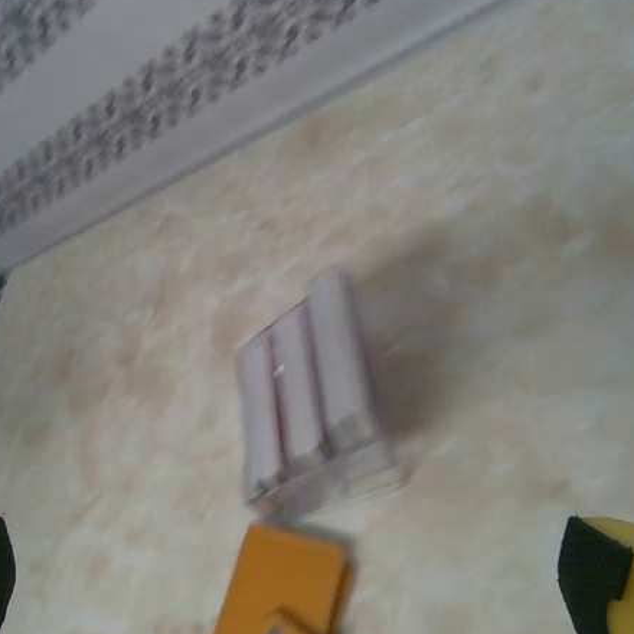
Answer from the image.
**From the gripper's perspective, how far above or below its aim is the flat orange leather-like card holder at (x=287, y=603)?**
Down by 19.3cm

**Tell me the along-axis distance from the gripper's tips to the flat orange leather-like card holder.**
14.3cm

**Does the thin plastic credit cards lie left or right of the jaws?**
Right

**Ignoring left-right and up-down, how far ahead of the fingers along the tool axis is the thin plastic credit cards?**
17.5cm

